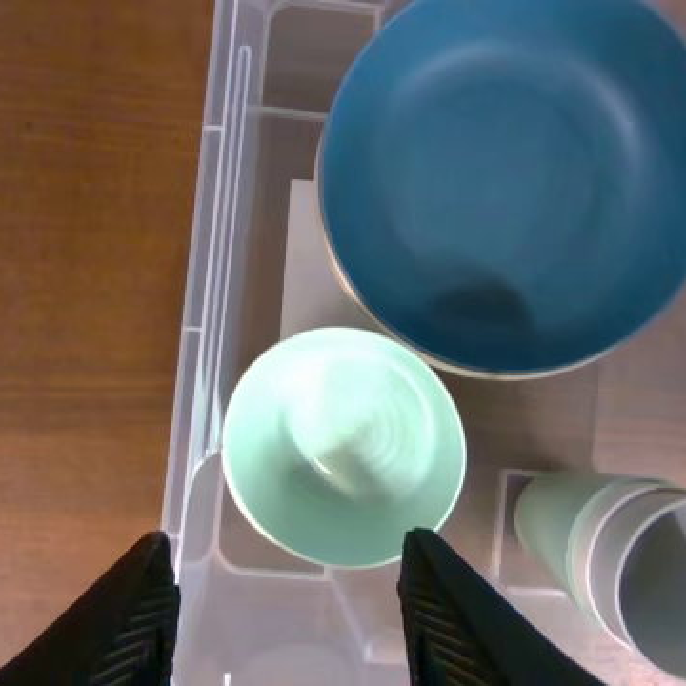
TCP lateral offset to the cup near 667,561:
Right 18.6 cm
the blue bowl near 519,161 ahead of fingertips along the gripper's pointing direction:
29.7 cm
gripper lateral delta to the pale green bowl near 342,435:
Right 2.7 cm
TCP to the cup near 667,561 along tool axis:
15.6 cm
wrist-cam fingertip alignment to the blue bowl near 519,161:
Right 12.9 cm, then up 1.1 cm
